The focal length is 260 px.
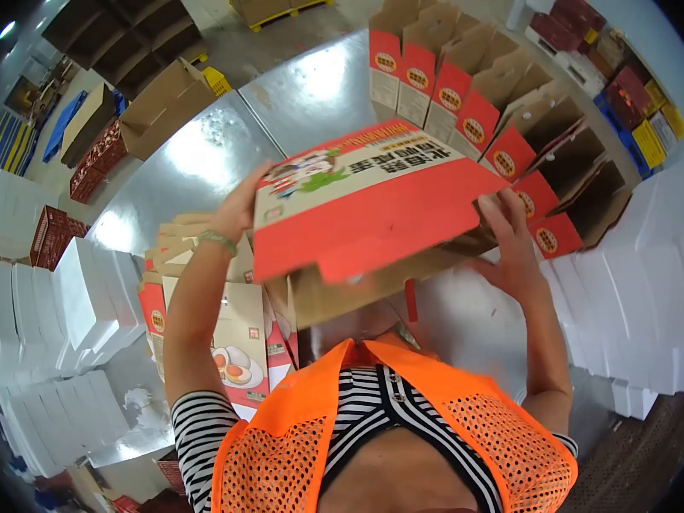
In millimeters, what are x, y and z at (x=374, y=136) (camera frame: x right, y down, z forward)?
(55, -202, 407)

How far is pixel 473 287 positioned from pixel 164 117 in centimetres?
149.1

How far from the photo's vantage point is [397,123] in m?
0.42

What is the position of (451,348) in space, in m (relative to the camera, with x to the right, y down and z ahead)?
(0.265, 0.223, 0.570)

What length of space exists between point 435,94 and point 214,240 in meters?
0.56

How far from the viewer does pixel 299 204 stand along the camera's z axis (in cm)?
30.5

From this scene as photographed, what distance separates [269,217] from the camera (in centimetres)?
30.6

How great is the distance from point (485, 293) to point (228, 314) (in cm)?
59.5

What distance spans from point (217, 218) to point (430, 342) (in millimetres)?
529

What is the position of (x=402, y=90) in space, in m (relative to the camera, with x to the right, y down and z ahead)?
(0.156, -0.425, 0.562)

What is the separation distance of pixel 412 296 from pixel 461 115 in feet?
1.39

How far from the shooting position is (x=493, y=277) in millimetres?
297

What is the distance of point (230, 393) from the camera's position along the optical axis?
1.688 feet

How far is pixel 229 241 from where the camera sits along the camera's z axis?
14.84 inches

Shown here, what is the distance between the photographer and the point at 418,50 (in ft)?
1.34

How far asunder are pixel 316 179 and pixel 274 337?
32.8 cm

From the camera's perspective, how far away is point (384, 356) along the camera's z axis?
30.0cm

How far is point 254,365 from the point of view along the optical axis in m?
0.50
